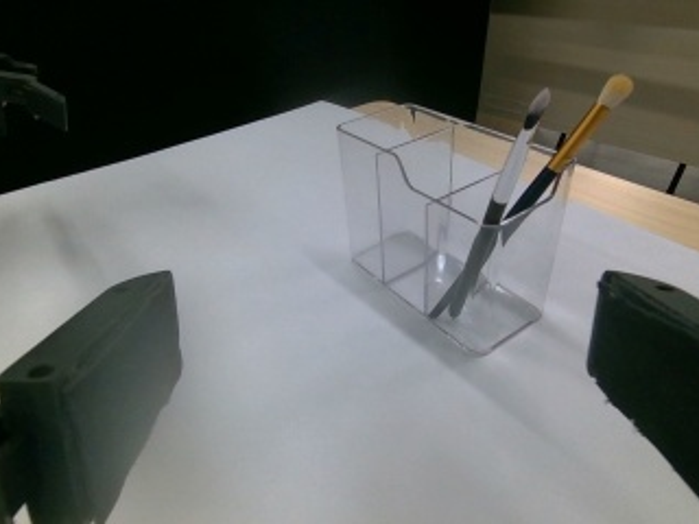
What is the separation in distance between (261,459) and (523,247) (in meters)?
0.161

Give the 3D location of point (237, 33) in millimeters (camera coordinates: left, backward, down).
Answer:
(221, -924, -448)

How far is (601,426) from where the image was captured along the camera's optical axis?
8.67 inches

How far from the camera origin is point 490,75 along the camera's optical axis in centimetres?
164.1

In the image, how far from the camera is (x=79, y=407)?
0.197ft

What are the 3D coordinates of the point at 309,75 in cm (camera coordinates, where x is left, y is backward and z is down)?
(9.1, -105.5, -41.7)

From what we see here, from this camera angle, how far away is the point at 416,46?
119.9 centimetres

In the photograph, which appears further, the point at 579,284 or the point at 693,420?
the point at 579,284

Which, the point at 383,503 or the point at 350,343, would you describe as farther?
the point at 350,343

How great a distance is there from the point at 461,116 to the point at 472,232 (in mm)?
1309

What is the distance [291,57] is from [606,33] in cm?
89.3

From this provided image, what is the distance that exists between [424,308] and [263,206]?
203 mm

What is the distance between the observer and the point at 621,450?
210mm

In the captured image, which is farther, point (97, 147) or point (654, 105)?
point (654, 105)

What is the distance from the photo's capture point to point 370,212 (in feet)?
0.969

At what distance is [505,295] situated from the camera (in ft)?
0.802

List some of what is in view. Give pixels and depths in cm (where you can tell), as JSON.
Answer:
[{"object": "clear plastic organiser", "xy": [451, 223]}, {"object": "gold ferrule", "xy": [579, 132], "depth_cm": 22.0}]

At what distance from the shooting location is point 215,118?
0.965 m
